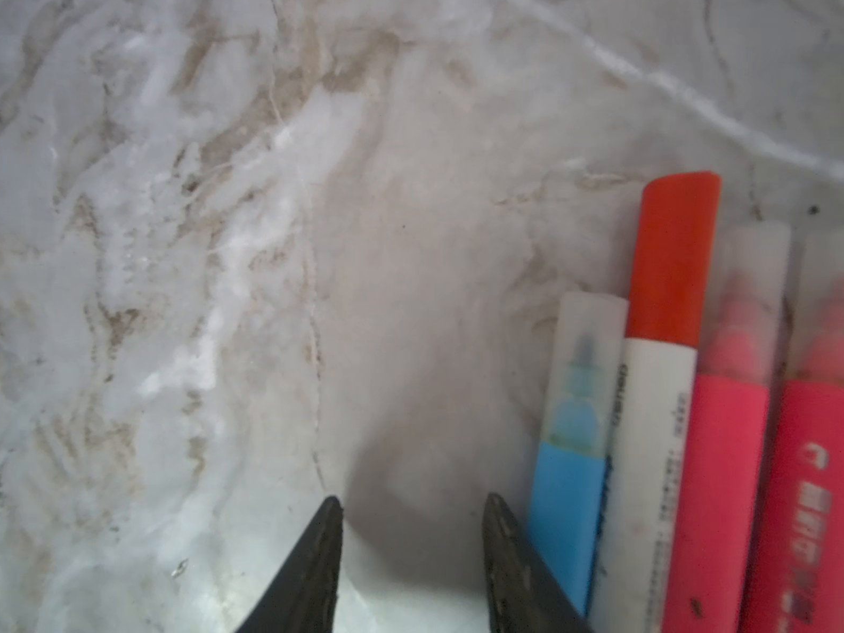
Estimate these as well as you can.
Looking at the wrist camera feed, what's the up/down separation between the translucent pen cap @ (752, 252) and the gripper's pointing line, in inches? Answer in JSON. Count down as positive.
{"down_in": -2.3}
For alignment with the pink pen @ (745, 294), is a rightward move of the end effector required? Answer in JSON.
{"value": true}
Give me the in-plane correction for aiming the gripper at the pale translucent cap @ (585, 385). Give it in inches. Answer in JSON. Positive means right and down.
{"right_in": 1.7, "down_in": -1.3}
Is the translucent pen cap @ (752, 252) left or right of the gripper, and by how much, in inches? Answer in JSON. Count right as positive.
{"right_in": 3.5}
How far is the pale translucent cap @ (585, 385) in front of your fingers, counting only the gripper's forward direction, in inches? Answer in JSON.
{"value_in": 0.3}
